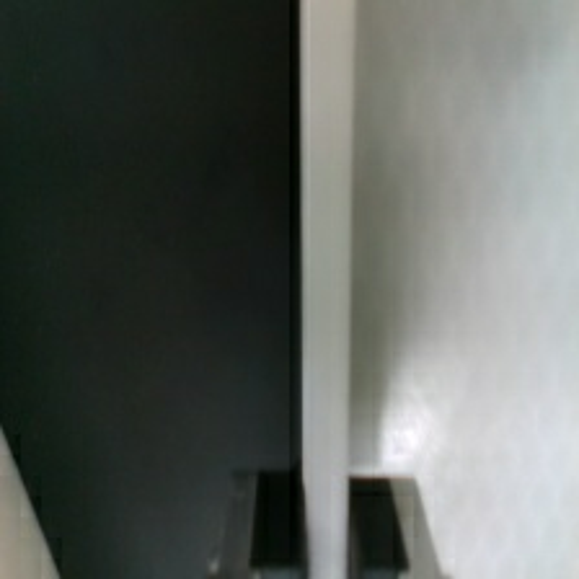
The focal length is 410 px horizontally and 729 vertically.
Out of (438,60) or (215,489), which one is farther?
(215,489)

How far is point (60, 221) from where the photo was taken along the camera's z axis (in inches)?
4.36

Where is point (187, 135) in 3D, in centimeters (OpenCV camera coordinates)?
(-2.7, -2.1, 10.4)

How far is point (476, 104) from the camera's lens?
77 mm

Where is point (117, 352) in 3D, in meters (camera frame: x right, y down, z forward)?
(-0.050, 0.011, 0.115)

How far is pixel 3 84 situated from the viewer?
0.106m

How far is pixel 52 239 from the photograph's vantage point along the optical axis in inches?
4.40

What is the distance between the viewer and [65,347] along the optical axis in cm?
11.7

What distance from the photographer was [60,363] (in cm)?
11.8

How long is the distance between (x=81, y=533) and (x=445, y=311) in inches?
4.45

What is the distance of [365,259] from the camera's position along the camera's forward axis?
8.2 centimetres

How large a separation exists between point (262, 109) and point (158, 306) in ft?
0.137

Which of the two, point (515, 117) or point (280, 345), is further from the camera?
point (280, 345)

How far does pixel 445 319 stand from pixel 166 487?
0.084 metres

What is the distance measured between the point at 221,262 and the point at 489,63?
68mm

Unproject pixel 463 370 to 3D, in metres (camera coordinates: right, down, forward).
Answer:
(0.035, 0.010, 0.084)

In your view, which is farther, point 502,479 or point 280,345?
point 280,345

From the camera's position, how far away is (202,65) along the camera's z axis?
0.332ft

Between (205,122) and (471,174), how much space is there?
0.063 m

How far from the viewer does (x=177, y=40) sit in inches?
3.97
